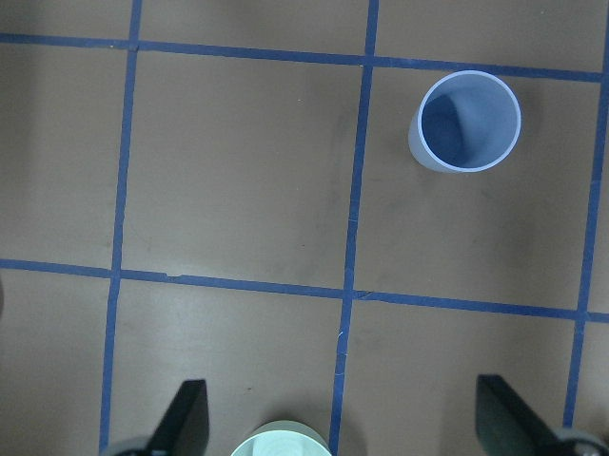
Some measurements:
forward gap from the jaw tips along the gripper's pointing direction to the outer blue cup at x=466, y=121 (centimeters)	27.4
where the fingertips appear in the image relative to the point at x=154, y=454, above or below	above
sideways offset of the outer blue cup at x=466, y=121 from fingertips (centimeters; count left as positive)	-14.1
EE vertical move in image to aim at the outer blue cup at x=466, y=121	up
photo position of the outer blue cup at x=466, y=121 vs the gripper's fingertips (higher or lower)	higher
